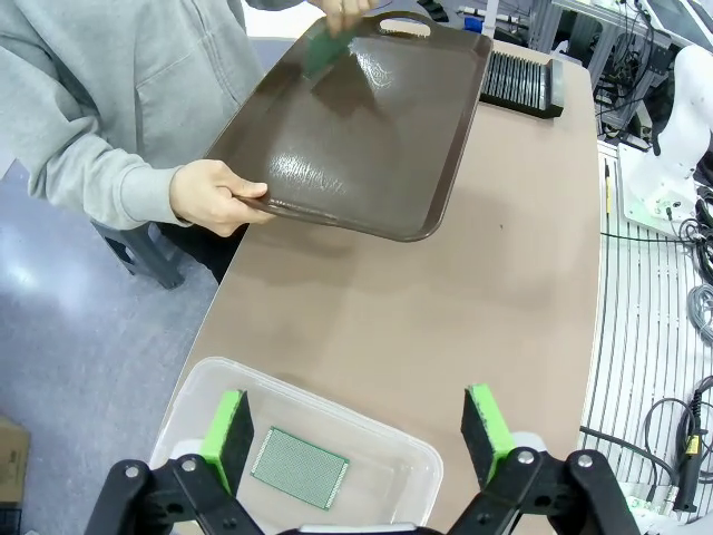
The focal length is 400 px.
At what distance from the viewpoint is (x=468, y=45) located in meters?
0.521

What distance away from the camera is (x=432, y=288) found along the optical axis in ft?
1.973

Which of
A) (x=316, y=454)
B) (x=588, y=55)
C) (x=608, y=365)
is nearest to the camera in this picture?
(x=316, y=454)

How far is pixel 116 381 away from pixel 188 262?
0.587 metres

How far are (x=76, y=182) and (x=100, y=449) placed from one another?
1337mm

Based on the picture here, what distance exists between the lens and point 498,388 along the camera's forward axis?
532 millimetres

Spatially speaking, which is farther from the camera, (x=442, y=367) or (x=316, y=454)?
(x=442, y=367)

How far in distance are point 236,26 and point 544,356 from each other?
724 mm

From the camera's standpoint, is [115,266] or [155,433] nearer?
[155,433]

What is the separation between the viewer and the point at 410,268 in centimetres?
61.7

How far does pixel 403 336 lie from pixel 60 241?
196.7 centimetres

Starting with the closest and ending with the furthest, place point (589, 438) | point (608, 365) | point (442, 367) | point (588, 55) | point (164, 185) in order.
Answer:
point (164, 185)
point (442, 367)
point (589, 438)
point (608, 365)
point (588, 55)

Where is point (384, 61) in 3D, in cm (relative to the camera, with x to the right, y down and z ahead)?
(4.0, -30.7, 52.9)

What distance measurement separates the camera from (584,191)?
66.4 centimetres

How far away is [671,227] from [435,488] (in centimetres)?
83.7

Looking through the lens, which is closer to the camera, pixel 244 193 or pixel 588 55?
pixel 244 193

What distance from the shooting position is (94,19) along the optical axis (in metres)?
0.353

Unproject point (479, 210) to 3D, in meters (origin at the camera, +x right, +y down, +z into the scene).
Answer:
(0.206, -0.107, 0.654)

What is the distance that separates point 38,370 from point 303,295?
1.650 meters

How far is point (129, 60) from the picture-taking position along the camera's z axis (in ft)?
1.398

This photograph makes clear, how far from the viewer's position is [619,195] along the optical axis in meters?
0.811

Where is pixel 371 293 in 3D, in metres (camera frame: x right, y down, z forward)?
(0.021, 0.031, 0.603)

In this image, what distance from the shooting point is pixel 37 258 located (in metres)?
1.650
